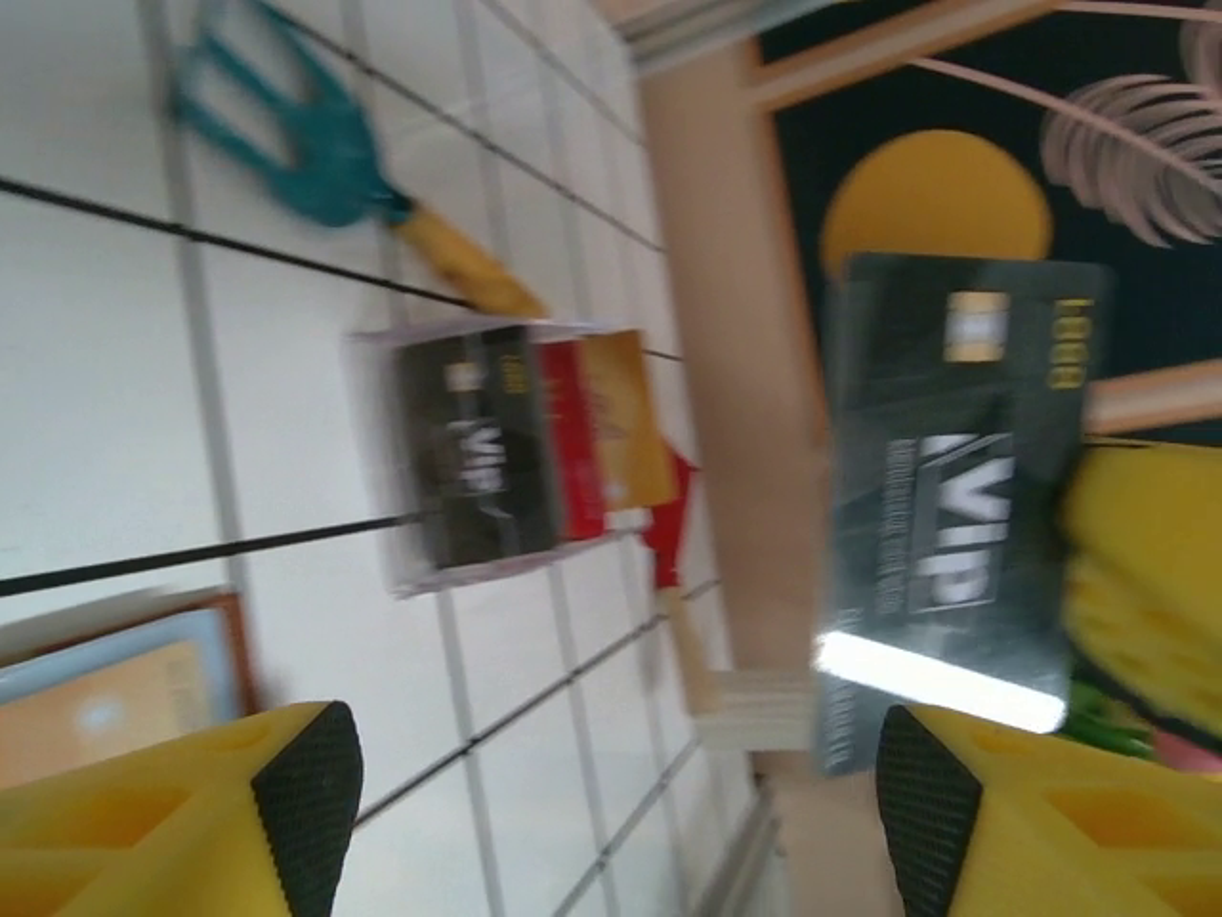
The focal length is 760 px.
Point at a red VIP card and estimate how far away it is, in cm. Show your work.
Location: (569, 411)
Edge pixels: (559, 343), (588, 538)
Span in pixels = √((588 − 559)² + (538 − 343)²) = 197 px
Physical span ≈ 8.7 cm
Depth = focal length × physical span / span in pixels = 760 × 8.7 / 197 = 33.6 cm
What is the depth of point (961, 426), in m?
0.122
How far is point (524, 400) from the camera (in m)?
0.303
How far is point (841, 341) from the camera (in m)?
0.114
